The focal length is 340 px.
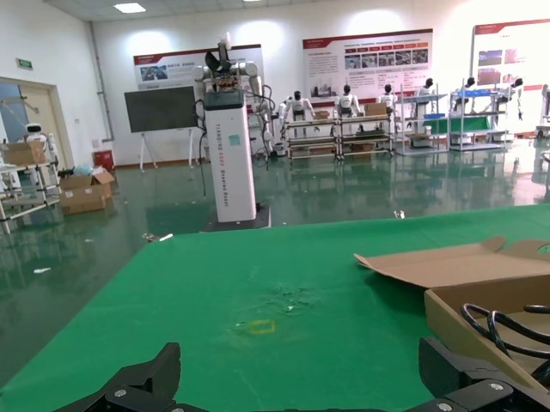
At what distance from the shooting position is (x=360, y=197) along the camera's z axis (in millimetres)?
3752

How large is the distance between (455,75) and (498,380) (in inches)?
296.31

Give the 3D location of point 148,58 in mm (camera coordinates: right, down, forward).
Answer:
(-2422, -2838, 6519)

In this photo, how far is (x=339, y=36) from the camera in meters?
6.331

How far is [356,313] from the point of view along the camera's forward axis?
53.2cm

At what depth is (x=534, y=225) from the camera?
2.663 feet

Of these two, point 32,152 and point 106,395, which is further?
point 32,152

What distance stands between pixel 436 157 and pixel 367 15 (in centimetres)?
305.6

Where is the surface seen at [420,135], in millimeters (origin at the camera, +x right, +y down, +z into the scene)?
(2593, -1213, 5881)

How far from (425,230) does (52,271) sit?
2.906 meters

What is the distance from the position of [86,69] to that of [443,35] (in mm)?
6810

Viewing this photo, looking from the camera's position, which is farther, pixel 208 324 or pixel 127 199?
pixel 127 199

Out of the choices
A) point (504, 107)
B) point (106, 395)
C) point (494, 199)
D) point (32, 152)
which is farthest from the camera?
point (504, 107)

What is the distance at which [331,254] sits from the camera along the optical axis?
0.752 m

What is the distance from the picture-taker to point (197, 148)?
22.154 ft

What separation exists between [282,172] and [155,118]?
3.048 m

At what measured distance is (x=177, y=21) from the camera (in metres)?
6.364

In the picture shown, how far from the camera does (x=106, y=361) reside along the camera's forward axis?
472mm

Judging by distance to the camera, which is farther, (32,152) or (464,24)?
(464,24)

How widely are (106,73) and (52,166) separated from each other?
2.768 metres

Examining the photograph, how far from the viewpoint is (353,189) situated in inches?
160.85

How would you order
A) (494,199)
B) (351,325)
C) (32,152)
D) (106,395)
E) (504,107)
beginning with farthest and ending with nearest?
(504,107)
(32,152)
(494,199)
(351,325)
(106,395)

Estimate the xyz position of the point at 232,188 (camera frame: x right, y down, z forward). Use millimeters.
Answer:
(-345, -137, 2906)
